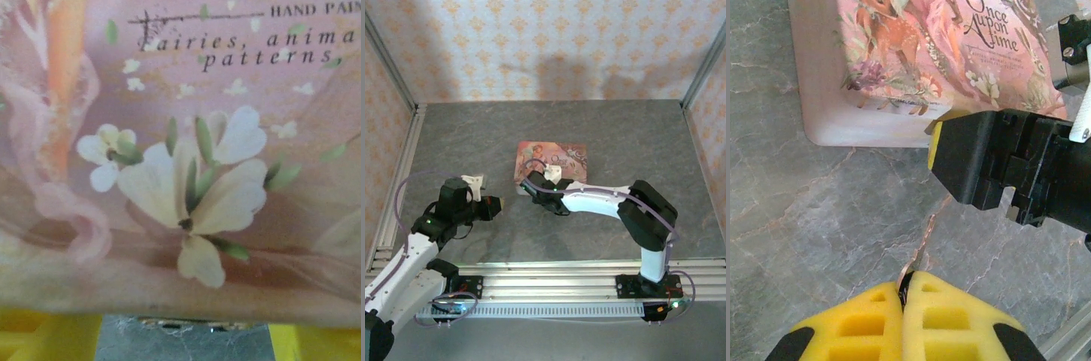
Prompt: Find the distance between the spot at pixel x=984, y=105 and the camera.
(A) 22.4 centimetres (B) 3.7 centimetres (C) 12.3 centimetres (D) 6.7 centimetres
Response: A

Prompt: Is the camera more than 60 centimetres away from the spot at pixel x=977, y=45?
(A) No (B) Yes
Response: A

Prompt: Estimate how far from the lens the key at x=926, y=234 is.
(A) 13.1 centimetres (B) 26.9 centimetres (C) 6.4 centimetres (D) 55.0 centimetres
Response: B

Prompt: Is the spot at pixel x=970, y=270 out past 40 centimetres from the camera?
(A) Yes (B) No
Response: B

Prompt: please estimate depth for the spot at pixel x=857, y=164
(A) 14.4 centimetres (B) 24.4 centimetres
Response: B

